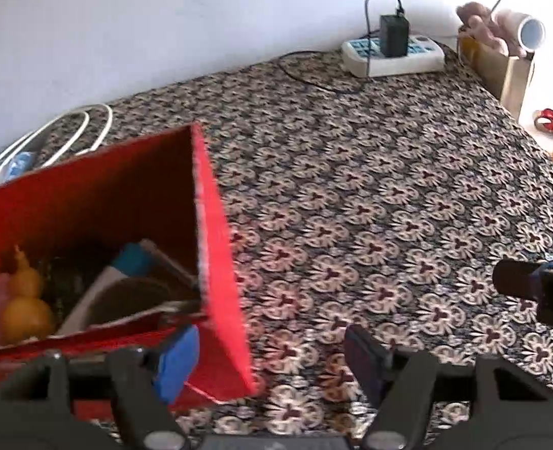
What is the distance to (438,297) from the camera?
0.303 meters

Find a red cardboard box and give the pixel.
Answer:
(225,267)

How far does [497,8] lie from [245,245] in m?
0.725

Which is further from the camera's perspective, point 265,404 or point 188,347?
point 265,404

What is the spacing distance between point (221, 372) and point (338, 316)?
0.399 feet

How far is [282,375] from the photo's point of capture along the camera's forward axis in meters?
0.278

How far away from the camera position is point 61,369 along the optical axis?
79mm

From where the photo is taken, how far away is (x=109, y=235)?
0.368m

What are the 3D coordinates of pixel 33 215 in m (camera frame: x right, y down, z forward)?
(-0.247, -0.012, 0.327)

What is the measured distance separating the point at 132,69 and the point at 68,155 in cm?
20.1

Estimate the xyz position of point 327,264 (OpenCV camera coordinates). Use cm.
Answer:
(4.7, 3.6, 34.3)

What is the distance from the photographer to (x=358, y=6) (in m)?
0.599

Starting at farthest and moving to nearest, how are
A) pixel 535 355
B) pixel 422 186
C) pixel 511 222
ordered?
1. pixel 422 186
2. pixel 511 222
3. pixel 535 355

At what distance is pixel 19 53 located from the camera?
524mm

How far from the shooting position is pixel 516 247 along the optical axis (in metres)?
0.322

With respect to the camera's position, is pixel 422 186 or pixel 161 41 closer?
pixel 422 186

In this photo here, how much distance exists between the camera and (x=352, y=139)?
0.457 m

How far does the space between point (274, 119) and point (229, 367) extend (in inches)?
14.68
